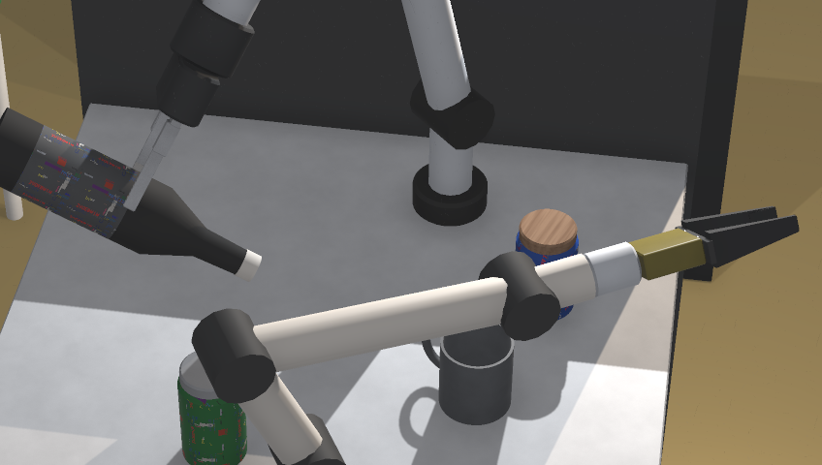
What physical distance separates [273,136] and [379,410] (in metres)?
0.474

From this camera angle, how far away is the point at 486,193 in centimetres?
276.2

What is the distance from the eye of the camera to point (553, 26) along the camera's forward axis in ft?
9.003

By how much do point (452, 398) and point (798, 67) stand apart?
2.023m

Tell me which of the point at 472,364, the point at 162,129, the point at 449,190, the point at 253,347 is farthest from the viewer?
the point at 449,190

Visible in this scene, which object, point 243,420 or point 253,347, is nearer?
point 253,347

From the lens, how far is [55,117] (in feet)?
13.880

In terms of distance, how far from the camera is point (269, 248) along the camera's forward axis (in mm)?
2729

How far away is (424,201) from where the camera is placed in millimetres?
2746

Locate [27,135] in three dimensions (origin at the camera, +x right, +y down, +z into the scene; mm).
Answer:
(-384, -98, 2400)

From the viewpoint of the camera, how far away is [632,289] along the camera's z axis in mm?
2685

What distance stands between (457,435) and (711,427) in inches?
49.05

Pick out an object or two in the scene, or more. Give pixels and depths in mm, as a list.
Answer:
- bottle (103, 196): 2414 mm

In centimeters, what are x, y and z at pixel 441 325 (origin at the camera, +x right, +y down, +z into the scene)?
(2.8, 8.6, 223.2)

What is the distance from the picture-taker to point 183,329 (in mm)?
2628

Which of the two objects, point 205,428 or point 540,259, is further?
point 540,259

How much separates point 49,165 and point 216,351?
0.366m

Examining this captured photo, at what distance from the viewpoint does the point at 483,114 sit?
8.779 feet
